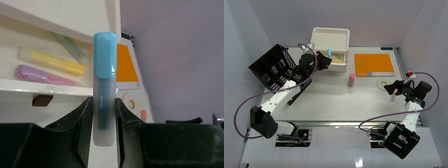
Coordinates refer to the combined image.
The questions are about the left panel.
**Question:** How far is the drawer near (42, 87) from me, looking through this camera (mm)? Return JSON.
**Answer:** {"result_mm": 182}

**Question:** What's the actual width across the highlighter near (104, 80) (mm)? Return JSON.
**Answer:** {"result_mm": 22}

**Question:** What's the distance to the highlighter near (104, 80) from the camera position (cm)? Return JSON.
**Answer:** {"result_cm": 13.1}

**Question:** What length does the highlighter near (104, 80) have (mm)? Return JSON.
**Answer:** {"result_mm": 114}

